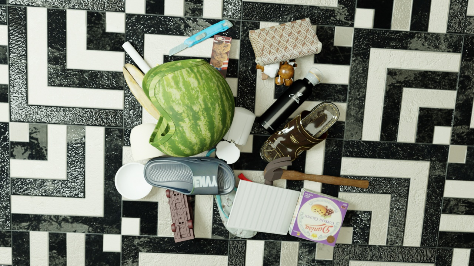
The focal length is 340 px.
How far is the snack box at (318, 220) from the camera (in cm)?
104.3
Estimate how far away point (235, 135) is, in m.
0.942
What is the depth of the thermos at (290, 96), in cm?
98.9
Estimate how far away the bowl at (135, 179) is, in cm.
101.2
